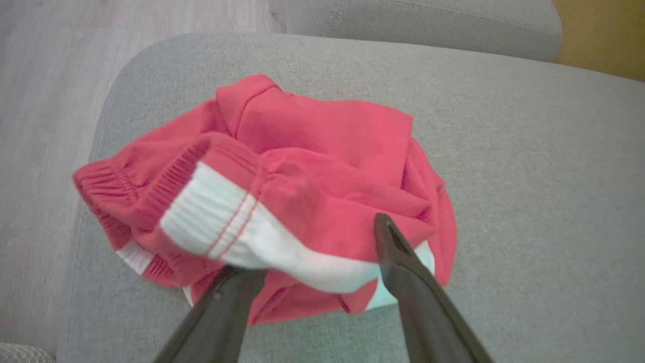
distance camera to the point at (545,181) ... 31.1 centimetres
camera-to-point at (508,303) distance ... 22.7 centimetres
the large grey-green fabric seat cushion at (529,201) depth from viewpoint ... 29.1 centimetres
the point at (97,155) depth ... 22.2 centimetres
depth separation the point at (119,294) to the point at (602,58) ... 30.8 centimetres
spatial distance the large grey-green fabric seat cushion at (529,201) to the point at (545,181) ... 5.0 centimetres
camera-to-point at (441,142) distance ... 29.4 centimetres
